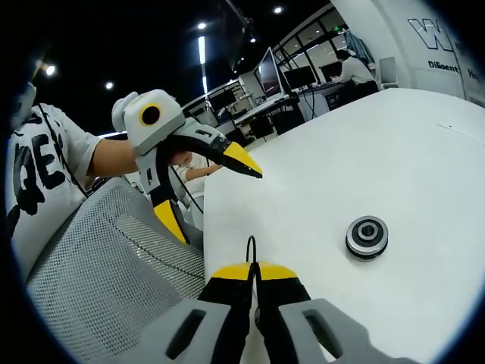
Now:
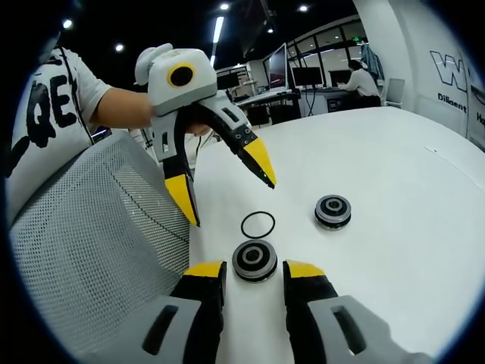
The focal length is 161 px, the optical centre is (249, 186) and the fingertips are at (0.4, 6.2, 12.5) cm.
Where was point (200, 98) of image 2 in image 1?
[173, 130]
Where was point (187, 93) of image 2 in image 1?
[160, 128]
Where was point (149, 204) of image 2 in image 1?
[162, 251]
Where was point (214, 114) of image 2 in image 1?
[189, 138]
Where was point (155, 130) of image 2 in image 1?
[141, 169]
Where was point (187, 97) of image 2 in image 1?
[161, 132]
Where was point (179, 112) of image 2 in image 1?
[158, 147]
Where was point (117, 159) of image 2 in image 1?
[114, 209]
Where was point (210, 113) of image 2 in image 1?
[186, 138]
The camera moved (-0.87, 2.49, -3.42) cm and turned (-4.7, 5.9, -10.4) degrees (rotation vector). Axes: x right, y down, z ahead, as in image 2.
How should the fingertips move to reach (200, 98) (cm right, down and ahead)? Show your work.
Same point in image 1: (173, 130)
Lens distortion: too large to triangulate
Estimated depth ~ 15.5 cm
Right of the camera ~ -5.5 cm
Down from the camera ~ -9.8 cm
From the fingertips = (right, down, depth) - fingertips = (-5.5, -9.8, 15.5) - (0.4, 6.2, 12.5) = (-5.9, -16.0, 3.0) cm
Between the fingers? no
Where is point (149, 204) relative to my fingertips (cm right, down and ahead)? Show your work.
Same point in image 1: (162, 251)
Lens distortion: too large to triangulate
Estimated depth ~ 21.2 cm
Right of the camera ~ -15.4 cm
Down from the camera ~ 2.7 cm
From the fingertips = (right, down, depth) - fingertips = (-15.4, 2.7, 21.2) - (0.4, 6.2, 12.5) = (-15.8, -3.5, 8.7) cm
Between the fingers? no
